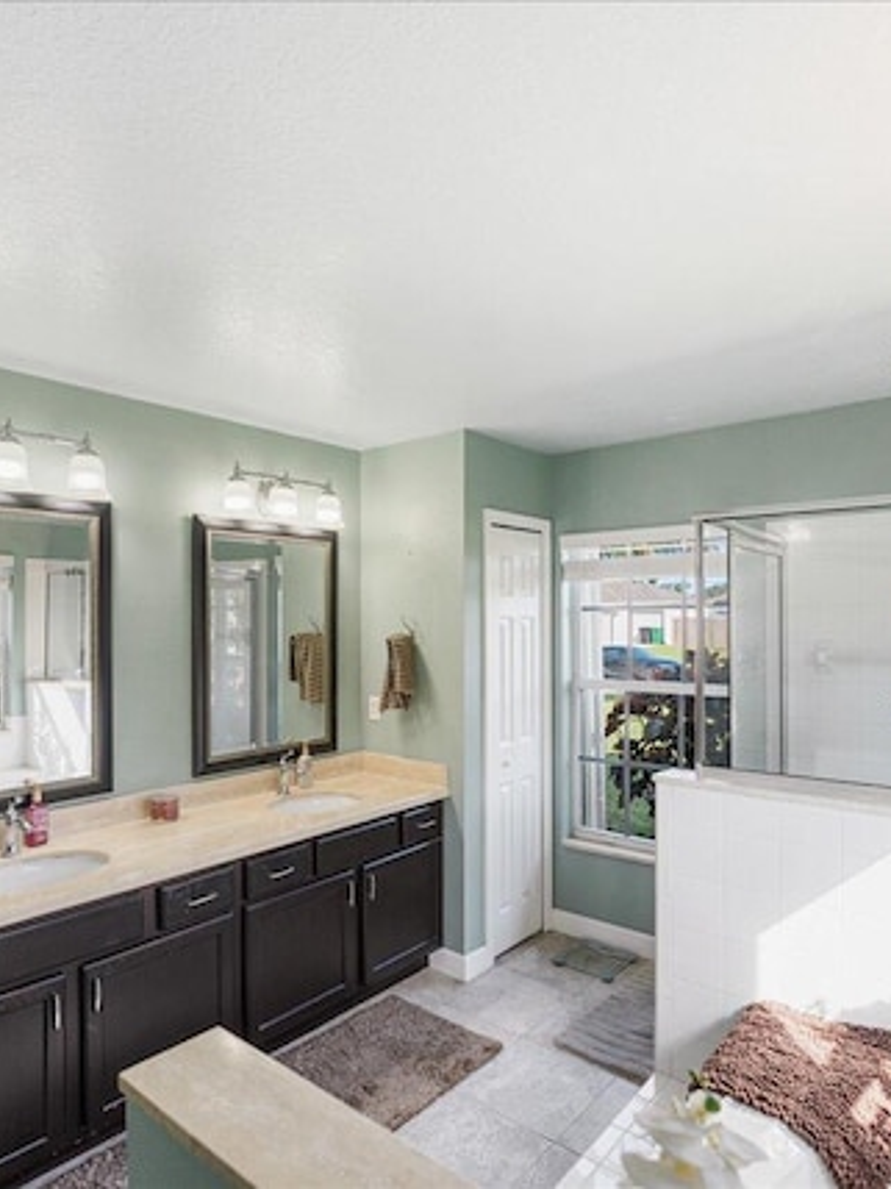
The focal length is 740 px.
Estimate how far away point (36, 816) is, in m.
2.697
